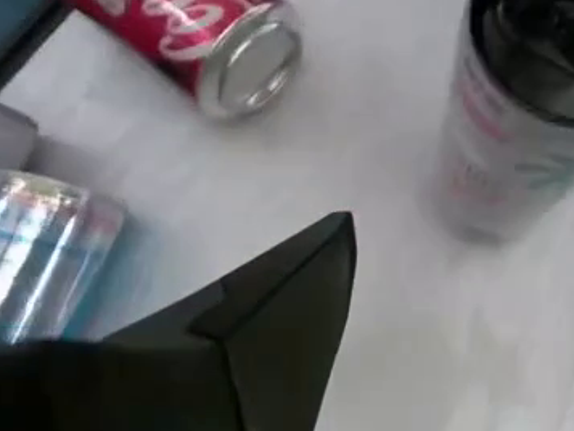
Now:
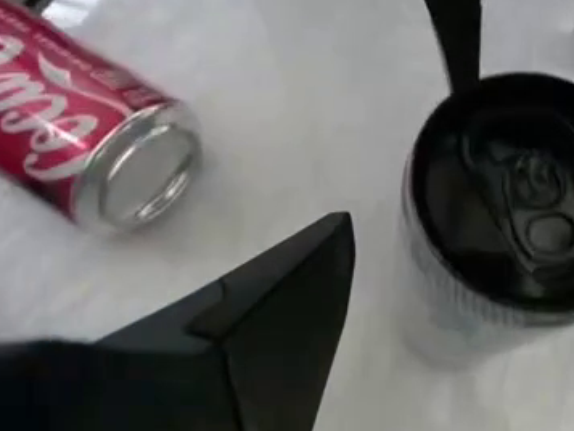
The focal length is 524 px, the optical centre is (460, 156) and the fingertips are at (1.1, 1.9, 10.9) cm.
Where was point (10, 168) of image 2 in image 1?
[146, 48]
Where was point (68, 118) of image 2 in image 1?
[198, 6]
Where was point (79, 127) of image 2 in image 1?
[207, 16]
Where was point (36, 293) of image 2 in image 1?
[157, 165]
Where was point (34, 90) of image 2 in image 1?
out of view
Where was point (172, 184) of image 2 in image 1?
[276, 77]
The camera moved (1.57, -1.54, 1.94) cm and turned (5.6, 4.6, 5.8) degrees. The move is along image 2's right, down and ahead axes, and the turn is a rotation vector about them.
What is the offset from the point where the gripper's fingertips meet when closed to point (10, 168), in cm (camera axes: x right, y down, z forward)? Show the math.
Same point in image 1: (146, 48)
Lens distortion: small
Corrected for the turn = (146, 48) rotated by (-5.6, -4.6, -5.8) degrees = (83, 132)
Disparity in x = 83 - 10 = 73 px
Pixels from centre = 83 - 460 = -377 px
Depth = (focal length · move right - pixels from centre · move ahead) / disparity = (524 · 1.57 - (-377) · 1.94) / 73 = (822.68 - (-731.38)) / 73 = 1554.06 / 73 = 21.3 cm
Right of the camera ≈ -18.6 cm
Down from the camera ≈ 0.5 cm
Offset = (right, down, depth) - fingertips = (-18.6, 0.5, 21.3) - (1.1, 1.9, 10.9) = (-19.7, -1.4, 10.4) cm
Between the fingers? no
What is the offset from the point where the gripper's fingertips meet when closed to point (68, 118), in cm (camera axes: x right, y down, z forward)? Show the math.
Same point in image 1: (198, 6)
Lens distortion: small
Corrected for the turn = (198, 6) rotated by (-5.6, -4.6, -5.8) degrees = (138, 84)
Disparity in x = 138 - 68 = 70 px
Pixels from centre = 138 - 460 = -322 px
Depth = (focal length · move right - pixels from centre · move ahead) / disparity = (524 · 1.57 - (-322) · 1.94) / 70 = (822.68 - (-624.68)) / 70 = 1447.36 / 70 = 20.7 cm
Right of the camera ≈ -15.7 cm
Down from the camera ≈ -1.5 cm
Offset = (right, down, depth) - fingertips = (-15.7, -1.5, 20.7) - (1.1, 1.9, 10.9) = (-16.8, -3.4, 9.8) cm
Between the fingers? no
